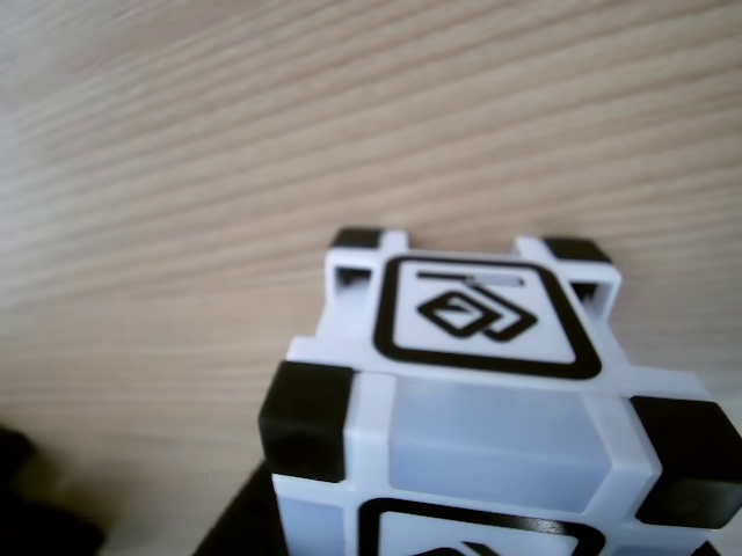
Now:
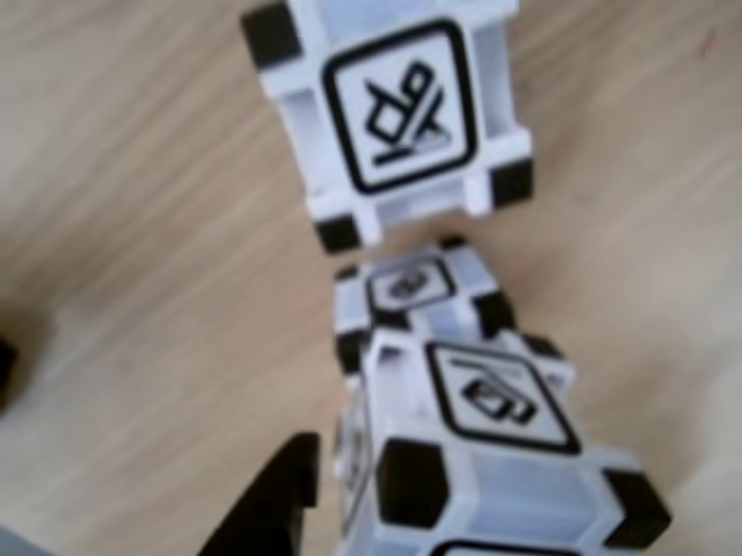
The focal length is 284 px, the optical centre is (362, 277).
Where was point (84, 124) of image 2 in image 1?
out of view
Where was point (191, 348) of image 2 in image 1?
out of view
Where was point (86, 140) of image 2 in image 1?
out of view
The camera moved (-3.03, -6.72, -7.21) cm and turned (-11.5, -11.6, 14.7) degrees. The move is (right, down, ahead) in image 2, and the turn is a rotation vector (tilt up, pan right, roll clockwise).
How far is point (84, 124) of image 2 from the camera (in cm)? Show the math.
In image 1: out of view, so can't triangulate
Estimated depth ~ 10.3 cm
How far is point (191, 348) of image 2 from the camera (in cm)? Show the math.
In image 1: out of view, so can't triangulate
Estimated depth ~ 14.3 cm
